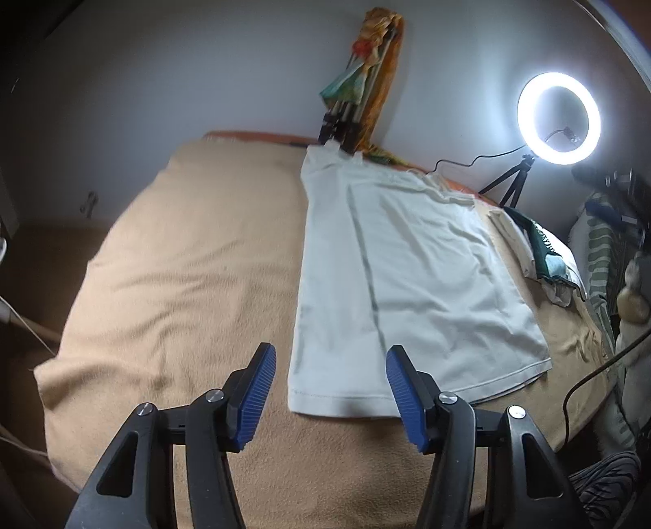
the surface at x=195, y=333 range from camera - 0.177 m.
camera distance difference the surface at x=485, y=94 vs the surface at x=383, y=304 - 0.138 m.
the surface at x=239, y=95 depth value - 0.405 m.
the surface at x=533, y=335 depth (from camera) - 0.256 m.
